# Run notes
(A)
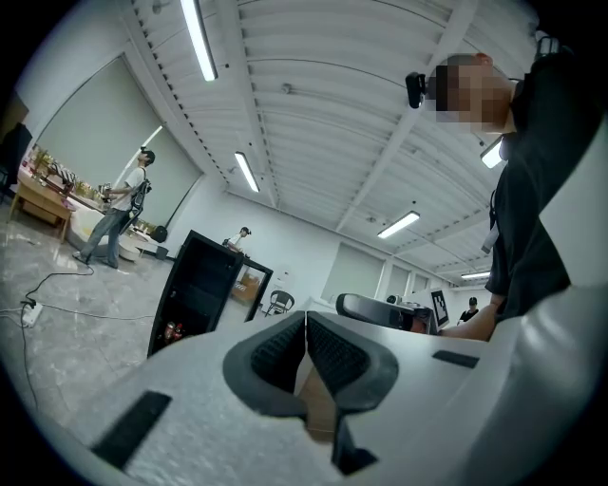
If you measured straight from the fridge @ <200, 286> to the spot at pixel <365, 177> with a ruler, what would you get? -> They're about 249 cm apart.
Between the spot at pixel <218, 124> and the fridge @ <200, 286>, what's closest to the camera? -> Pretty sure it's the fridge @ <200, 286>.
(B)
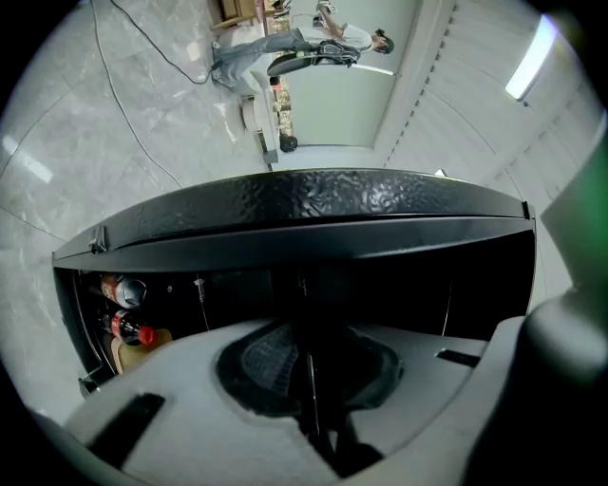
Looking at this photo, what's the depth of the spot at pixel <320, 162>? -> 317 cm.
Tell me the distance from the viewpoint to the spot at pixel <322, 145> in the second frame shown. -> Approximately 295 cm.
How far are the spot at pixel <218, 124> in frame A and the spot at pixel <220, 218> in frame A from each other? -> Looks like 264 cm.
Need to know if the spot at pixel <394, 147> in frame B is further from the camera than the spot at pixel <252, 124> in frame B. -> yes
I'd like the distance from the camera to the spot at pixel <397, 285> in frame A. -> That's 376 cm.
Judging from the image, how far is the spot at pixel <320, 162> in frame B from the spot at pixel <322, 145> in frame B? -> Just about 40 cm.
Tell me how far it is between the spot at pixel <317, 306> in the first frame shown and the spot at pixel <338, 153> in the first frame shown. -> Just about 306 cm.
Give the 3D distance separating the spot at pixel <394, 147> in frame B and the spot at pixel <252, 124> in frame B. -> 295 cm or so.
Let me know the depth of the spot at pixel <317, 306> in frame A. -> The camera is 313 cm from the spot at pixel <317, 306> in frame A.
